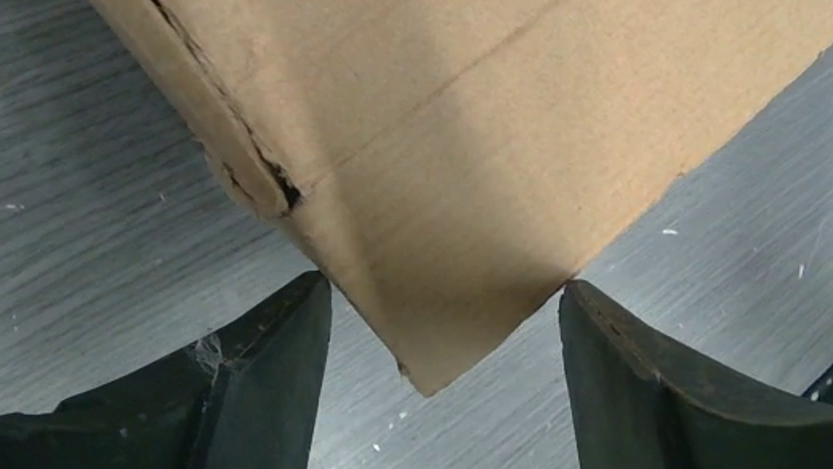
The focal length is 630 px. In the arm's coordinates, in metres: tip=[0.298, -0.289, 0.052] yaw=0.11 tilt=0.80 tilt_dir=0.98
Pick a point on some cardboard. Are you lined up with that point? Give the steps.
Cardboard: at (446, 47)
Where the gripper would land if lowered straight down: (439, 282)
Gap right in the picture ~ -0.018 m
Gap up in the picture ~ 0.056 m
Picture right, in the arm's axes = (cos(yaw), sin(yaw)) = (cos(0.11), sin(0.11)) = (0.994, 0.110)
Picture up, in the arm's axes = (-sin(yaw), cos(yaw)) = (-0.110, 0.994)
Move = gap right * picture right + gap up * picture up = -0.018 * (0.994, 0.110) + 0.056 * (-0.110, 0.994) = (-0.024, 0.054) m
Target = tip + move = (0.298, -0.289) + (-0.024, 0.054) = (0.274, -0.235) m
Distance to move = sqrt((-0.024)**2 + 0.054**2) = 0.059 m
Lined up (within 0.02 m)? 0.059 >= 0.02, so no
